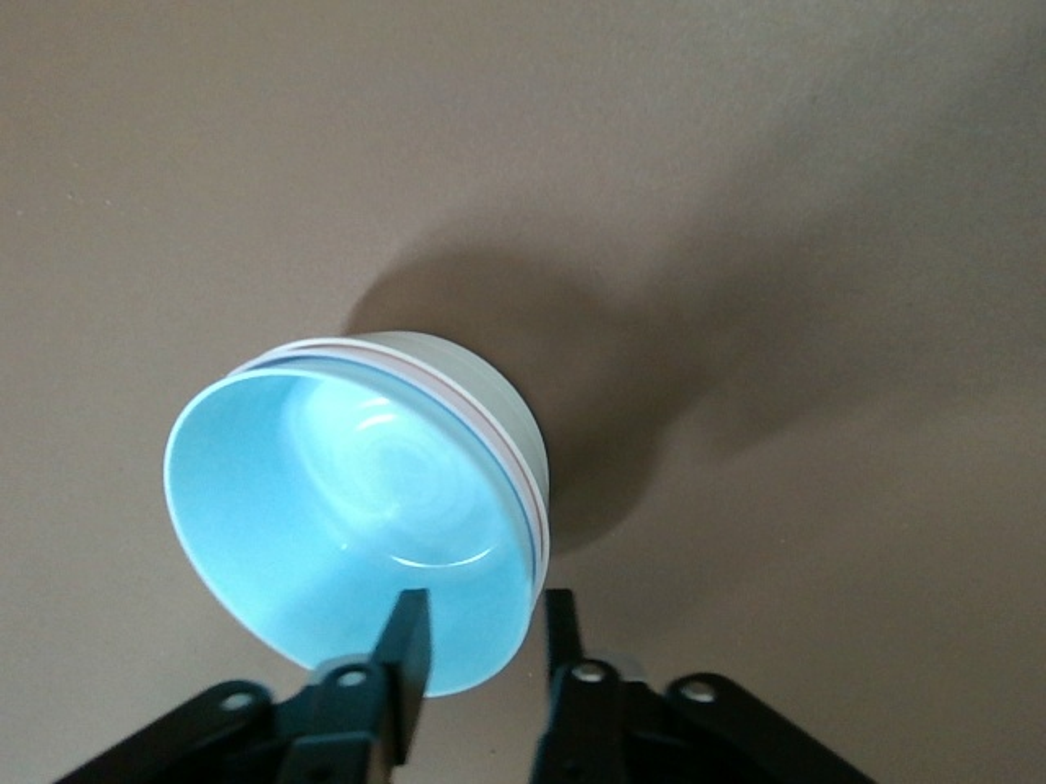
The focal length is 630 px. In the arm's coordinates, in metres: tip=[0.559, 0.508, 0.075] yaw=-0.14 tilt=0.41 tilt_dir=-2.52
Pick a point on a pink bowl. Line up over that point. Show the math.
Pink bowl: at (507, 463)
Spot straight below the gripper: (550, 497)
Gap right in the image ~ 0.004 m
Gap up in the image ~ 0.044 m
Image right, in the arm's axes = (cos(yaw), sin(yaw)) = (cos(-0.14), sin(-0.14)) = (0.990, -0.140)
Image up, in the arm's axes = (-sin(yaw), cos(yaw)) = (0.140, 0.990)
Move = gap right * image right + gap up * image up = 0.004 * (0.990, -0.140) + 0.044 * (0.140, 0.990) = (0.010, 0.043) m
Target = tip + move = (0.559, 0.508) + (0.010, 0.043) = (0.569, 0.551) m
Length of the move = sqrt(0.010**2 + 0.043**2) = 0.044 m
Lined up before moving (within 0.02 m)? 0.044 >= 0.02, so no
